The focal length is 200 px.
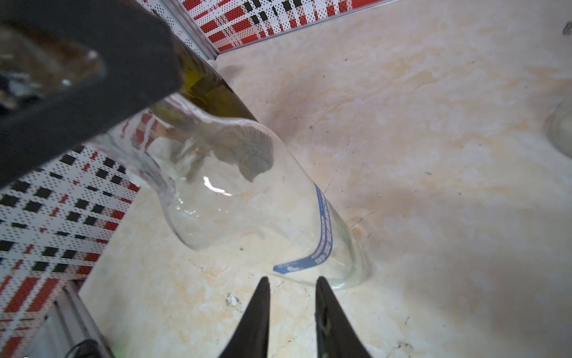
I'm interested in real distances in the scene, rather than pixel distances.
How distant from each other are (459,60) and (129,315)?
64.6 cm

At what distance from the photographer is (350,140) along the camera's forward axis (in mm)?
300

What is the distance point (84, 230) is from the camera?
1.666 ft

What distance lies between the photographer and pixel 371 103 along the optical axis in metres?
0.310

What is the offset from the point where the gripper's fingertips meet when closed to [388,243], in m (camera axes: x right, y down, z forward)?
(0.110, 0.019, 0.127)

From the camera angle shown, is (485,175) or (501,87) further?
(501,87)

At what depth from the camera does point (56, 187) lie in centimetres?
46.1

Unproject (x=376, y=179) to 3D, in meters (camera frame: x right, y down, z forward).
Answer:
(0.114, 0.004, 0.258)

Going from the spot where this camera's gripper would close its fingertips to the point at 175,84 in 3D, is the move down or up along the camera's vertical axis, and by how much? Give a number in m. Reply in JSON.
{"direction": "up", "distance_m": 0.074}

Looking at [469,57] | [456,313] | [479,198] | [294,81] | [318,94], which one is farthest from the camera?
[294,81]

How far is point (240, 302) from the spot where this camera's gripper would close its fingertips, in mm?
216

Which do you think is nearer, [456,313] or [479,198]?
[456,313]

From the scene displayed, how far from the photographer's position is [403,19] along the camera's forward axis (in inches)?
14.00

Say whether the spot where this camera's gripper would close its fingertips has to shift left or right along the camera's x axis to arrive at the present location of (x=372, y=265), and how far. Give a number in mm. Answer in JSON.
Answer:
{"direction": "right", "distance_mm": 92}

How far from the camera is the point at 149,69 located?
1.94 inches

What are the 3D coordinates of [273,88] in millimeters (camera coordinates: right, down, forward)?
(-33, -182, 448)

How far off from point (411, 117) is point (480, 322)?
21.6 cm

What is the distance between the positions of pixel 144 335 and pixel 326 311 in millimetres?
396

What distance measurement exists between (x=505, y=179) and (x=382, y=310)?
0.173m

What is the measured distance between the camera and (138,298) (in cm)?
36.3

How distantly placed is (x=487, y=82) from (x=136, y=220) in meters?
0.680

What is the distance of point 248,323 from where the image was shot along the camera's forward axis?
69 mm

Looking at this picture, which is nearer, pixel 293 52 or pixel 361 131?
pixel 361 131

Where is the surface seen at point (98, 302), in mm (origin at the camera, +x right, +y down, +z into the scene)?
(-389, 241, 410)

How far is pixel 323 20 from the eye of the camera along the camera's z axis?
1.610 feet

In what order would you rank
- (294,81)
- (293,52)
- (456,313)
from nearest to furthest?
1. (456,313)
2. (294,81)
3. (293,52)

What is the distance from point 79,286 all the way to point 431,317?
2.368 feet
